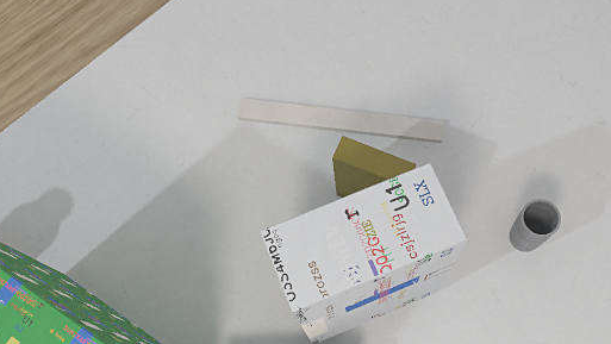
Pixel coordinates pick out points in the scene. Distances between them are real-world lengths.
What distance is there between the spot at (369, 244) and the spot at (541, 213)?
9 inches
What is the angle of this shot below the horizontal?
68 degrees
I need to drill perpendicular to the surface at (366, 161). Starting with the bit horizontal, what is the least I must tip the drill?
90 degrees
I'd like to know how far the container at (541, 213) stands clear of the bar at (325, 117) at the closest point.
4 inches
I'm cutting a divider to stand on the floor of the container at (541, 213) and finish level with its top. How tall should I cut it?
2 inches
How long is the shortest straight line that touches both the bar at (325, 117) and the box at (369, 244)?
4 inches
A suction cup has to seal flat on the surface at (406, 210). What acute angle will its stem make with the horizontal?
90 degrees
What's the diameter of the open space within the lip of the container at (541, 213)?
1 inch
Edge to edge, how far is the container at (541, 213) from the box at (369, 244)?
3 inches
